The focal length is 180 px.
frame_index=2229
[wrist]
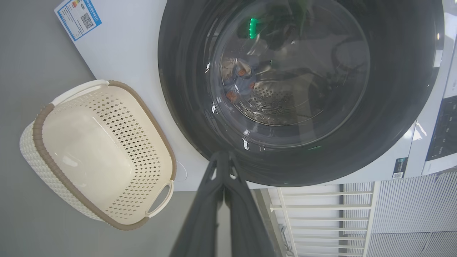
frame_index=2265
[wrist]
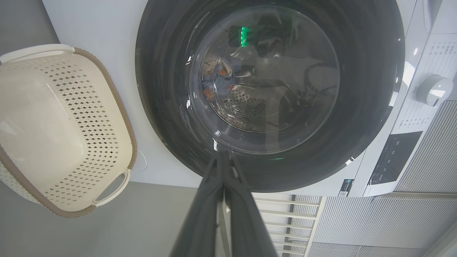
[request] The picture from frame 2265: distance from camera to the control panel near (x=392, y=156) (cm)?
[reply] approx. 36.0cm
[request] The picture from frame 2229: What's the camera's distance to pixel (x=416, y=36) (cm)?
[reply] approx. 23.1cm
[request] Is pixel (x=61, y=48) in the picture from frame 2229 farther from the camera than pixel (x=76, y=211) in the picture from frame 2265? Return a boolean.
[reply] true
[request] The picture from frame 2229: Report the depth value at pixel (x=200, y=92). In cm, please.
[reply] approx. 36.3cm
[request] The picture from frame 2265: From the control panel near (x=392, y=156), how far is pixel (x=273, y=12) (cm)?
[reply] approx. 38.2cm
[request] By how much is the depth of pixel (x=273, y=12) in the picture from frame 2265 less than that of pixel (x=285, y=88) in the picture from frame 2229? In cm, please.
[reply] 7.4cm
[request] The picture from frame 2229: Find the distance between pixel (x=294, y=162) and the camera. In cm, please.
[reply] approx. 38.4cm
